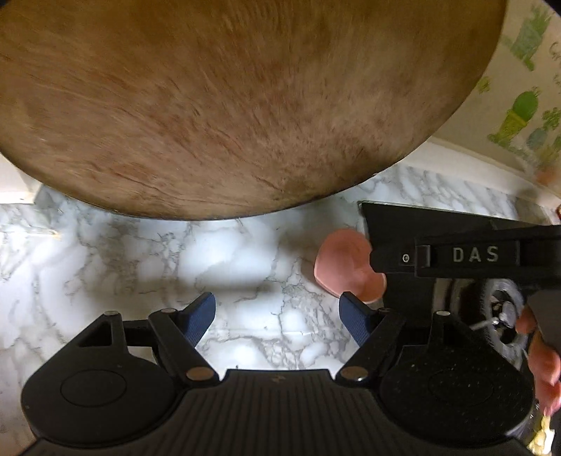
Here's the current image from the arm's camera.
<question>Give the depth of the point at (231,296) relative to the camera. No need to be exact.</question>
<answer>23 centimetres</answer>
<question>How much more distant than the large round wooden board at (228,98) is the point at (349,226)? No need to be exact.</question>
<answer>15 centimetres</answer>
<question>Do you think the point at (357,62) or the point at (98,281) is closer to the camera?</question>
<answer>The point at (357,62)</answer>
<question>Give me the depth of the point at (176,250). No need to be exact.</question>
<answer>24 centimetres</answer>
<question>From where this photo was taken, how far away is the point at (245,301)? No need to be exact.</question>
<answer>23 centimetres</answer>
